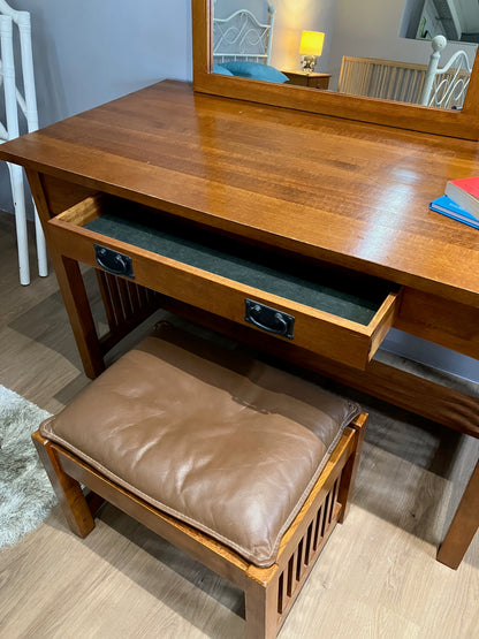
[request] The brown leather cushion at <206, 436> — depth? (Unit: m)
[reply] About 1.23 m.
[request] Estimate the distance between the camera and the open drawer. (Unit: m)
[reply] About 1.30 m.
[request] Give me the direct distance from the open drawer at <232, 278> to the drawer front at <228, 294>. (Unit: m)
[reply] About 0.08 m.
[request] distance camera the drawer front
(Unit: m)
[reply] About 1.23 m.
